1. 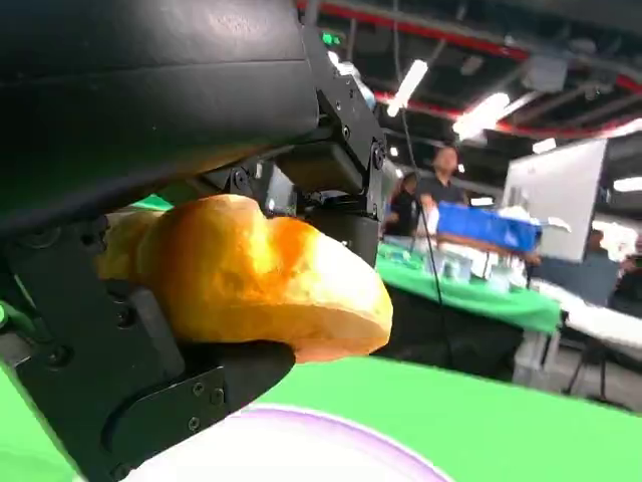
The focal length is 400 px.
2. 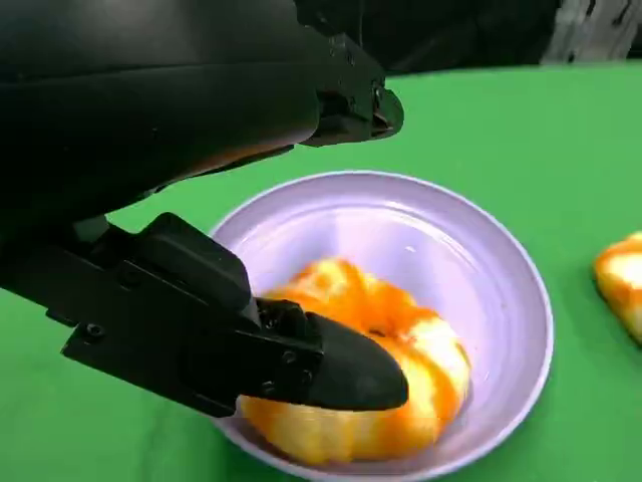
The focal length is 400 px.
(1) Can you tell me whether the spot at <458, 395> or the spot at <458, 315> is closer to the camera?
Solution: the spot at <458, 395>
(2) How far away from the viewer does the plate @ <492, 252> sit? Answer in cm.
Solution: roughly 25.1 centimetres
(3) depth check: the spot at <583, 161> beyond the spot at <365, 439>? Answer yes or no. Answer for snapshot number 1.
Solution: yes
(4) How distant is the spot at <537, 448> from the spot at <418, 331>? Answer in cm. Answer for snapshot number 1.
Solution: roughly 49.8 centimetres
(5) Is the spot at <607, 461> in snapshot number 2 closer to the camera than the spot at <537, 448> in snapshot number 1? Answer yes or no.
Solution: yes
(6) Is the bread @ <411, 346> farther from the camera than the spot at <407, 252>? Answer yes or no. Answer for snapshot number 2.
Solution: no
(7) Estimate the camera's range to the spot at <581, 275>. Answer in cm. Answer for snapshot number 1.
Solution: roughly 154.0 centimetres
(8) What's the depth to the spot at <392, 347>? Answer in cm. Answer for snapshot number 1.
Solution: roughly 85.4 centimetres
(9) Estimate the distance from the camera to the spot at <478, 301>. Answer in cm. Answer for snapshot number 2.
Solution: roughly 23.2 centimetres
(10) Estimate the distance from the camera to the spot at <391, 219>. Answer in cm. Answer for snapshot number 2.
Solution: roughly 28.8 centimetres
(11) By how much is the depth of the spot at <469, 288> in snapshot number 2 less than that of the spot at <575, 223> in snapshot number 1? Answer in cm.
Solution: 91.8 centimetres
